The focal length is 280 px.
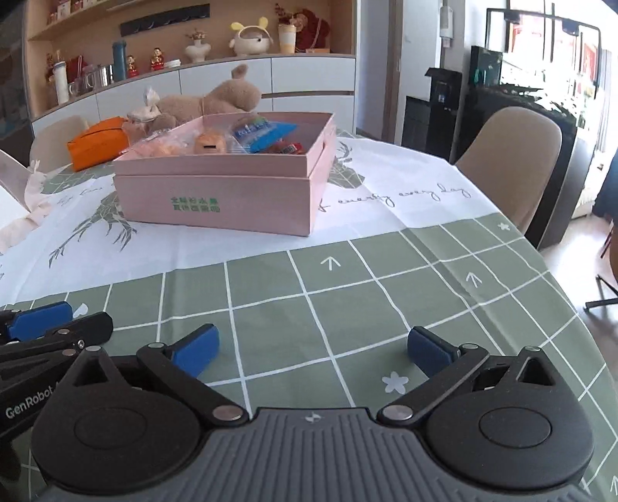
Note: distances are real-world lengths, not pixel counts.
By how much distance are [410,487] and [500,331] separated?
0.157 metres

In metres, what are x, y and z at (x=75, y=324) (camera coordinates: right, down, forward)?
(-0.123, 0.034, 0.111)

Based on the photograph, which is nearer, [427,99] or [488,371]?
[488,371]

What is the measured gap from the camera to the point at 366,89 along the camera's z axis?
2873mm

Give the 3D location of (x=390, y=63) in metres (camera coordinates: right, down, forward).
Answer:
(0.833, -2.053, 2.434)

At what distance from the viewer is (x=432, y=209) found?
273 millimetres

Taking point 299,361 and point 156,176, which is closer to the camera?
point 299,361

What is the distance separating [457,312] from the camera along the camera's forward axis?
0.167 meters

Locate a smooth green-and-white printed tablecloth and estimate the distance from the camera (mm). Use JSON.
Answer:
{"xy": [386, 301], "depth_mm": 177}

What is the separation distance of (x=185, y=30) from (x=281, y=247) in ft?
4.972

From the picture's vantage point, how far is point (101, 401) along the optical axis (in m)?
0.049

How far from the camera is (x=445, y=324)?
161 mm

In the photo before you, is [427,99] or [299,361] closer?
[299,361]

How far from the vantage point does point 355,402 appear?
0.125 m

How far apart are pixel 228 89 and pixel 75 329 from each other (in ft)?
1.603

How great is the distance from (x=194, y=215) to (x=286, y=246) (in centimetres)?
8.8

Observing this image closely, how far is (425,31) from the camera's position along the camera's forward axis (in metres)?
2.177

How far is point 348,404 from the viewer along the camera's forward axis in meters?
0.124

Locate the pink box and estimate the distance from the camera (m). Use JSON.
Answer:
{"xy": [216, 200], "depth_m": 0.222}

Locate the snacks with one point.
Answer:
[247, 137]
